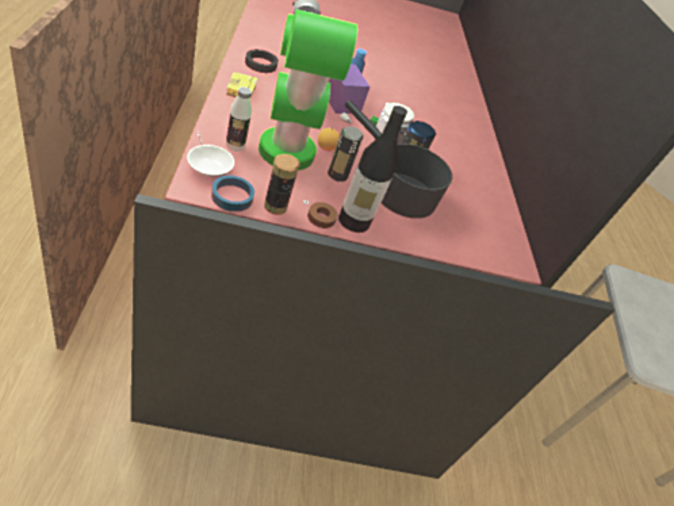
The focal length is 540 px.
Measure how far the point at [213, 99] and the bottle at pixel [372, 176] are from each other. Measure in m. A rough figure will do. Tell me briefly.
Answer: Somewhere around 0.6m.
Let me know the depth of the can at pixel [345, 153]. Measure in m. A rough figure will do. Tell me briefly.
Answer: 1.2m from the camera.
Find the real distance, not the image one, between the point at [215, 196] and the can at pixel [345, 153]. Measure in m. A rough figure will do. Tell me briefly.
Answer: Approximately 0.3m.
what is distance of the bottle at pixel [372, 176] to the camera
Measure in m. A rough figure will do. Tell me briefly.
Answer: About 1.1m.
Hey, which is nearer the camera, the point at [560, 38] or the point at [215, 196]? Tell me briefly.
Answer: Closer: the point at [215, 196]
